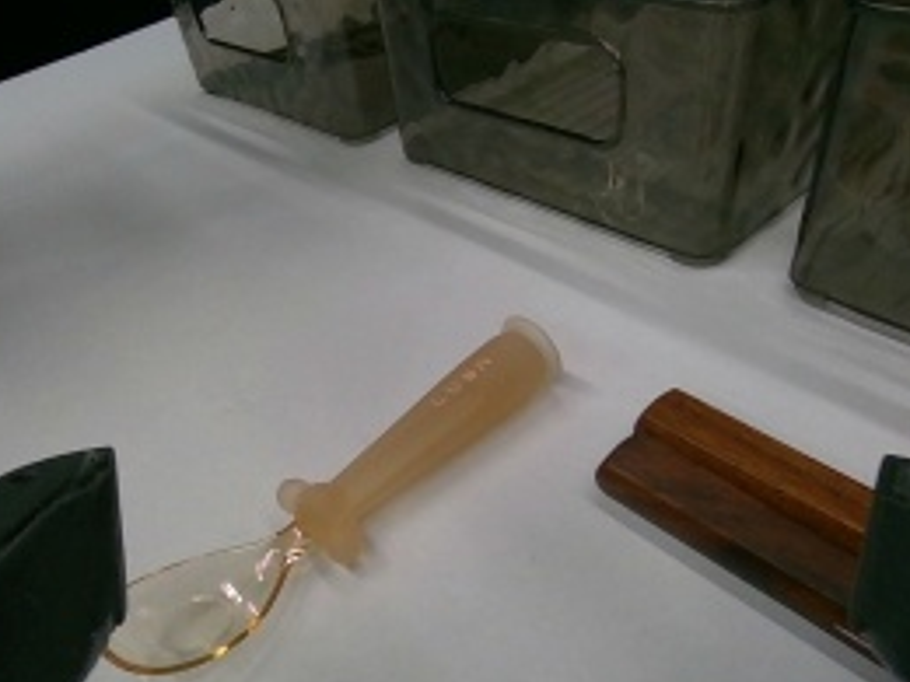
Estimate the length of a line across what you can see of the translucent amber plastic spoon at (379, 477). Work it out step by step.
Actual size ≈ 12.9 cm
Endpoints: (112, 664), (557, 354)
Size in pixels = √((557 - 112)² + (664 - 354)²) = 542 px
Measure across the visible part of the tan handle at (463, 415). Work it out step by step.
Actual size ≈ 7.8 cm
Endpoints: (306, 530), (555, 348)
Size in pixels = √((555 - 306)² + (530 - 348)²) = 308 px
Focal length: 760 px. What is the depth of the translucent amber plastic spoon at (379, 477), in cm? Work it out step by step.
Depth = focal length × actual size / size in pixels = 760 × 12.9 / 542 = 18.1 cm
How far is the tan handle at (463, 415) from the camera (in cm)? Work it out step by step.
Depth = focal length × actual size / size in pixels = 760 × 7.8 / 308 = 19.2 cm
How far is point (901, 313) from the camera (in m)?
0.190
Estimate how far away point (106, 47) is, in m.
0.525
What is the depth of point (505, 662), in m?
0.152
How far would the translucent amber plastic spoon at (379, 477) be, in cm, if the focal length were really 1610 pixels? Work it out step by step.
Depth = focal length × actual size / size in pixels = 1610 × 12.9 / 542 = 38.3 cm
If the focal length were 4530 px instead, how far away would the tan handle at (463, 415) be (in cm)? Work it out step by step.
Depth = focal length × actual size / size in pixels = 4530 × 7.8 / 308 = 114.7 cm
